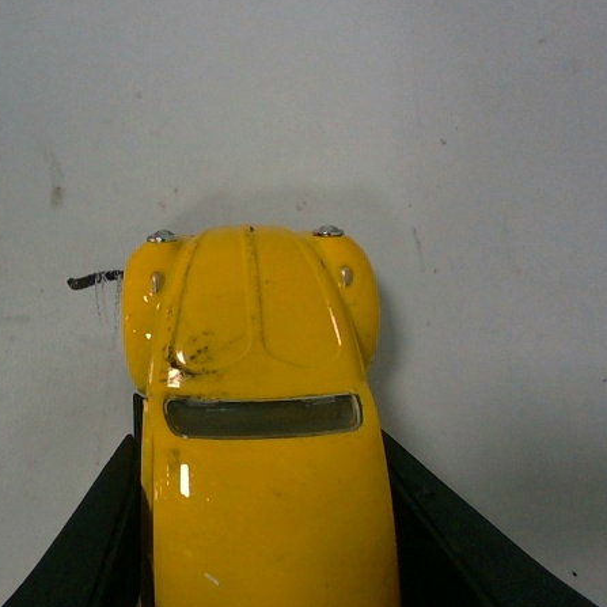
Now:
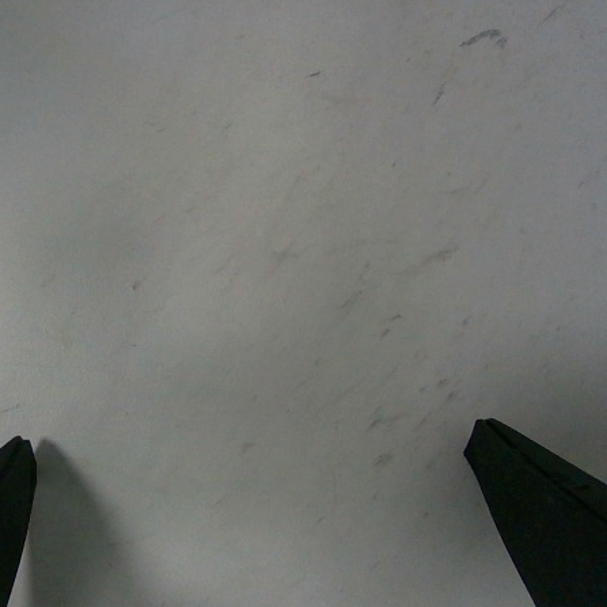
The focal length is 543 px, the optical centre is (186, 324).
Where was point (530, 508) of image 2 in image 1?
on the gripper
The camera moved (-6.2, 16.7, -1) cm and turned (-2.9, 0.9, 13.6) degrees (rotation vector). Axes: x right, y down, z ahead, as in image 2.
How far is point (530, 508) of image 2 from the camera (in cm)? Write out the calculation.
Match in image 1: it moves with the camera, so can't triangulate
Estimated depth: about 8.3 cm
